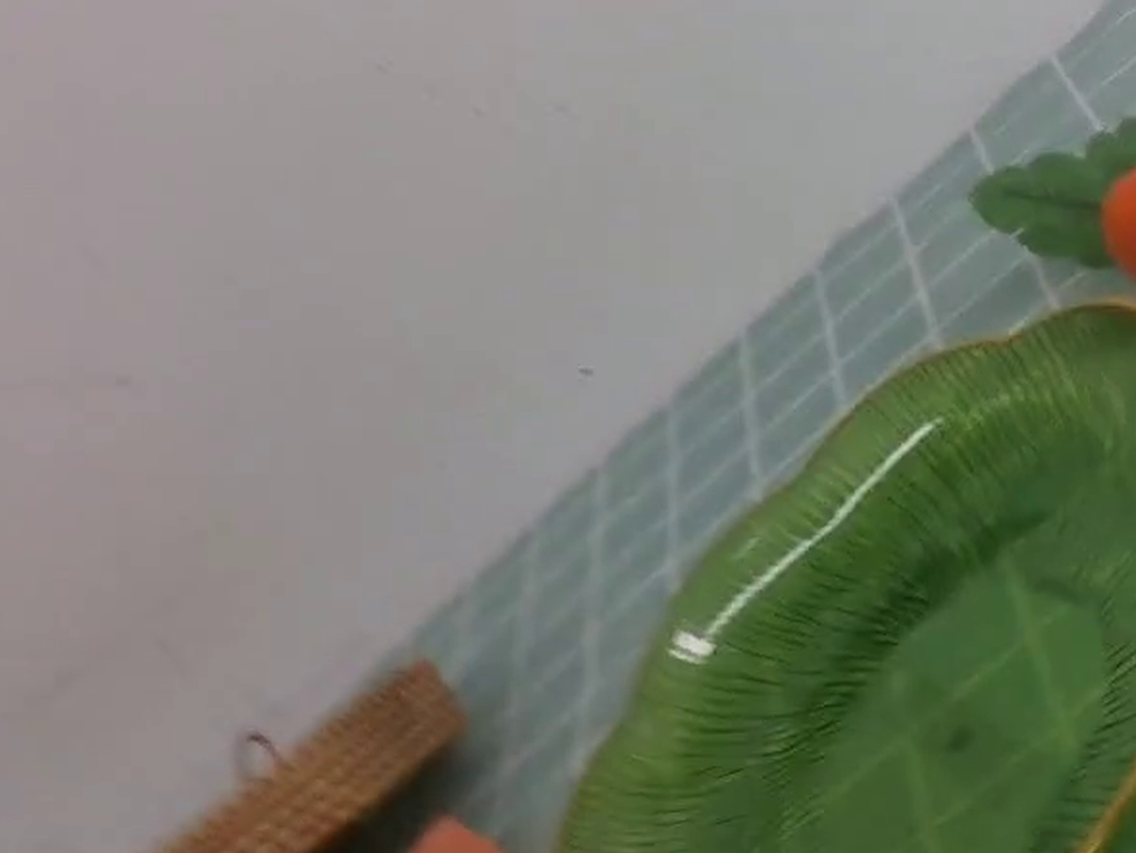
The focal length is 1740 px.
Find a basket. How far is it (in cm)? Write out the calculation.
Pixel: (353, 765)
Endpoints: (278, 763), (335, 838)
Size in pixels = sqrt((335 - 278)^2 + (838 - 763)^2) = 94 px
Real size ≈ 3.3 cm
Distance = focal length * real size / size in pixels = 1740 * 3.3 / 94 = 61.1 cm
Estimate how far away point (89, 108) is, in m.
0.713
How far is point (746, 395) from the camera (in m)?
0.737
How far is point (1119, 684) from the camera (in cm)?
42.7
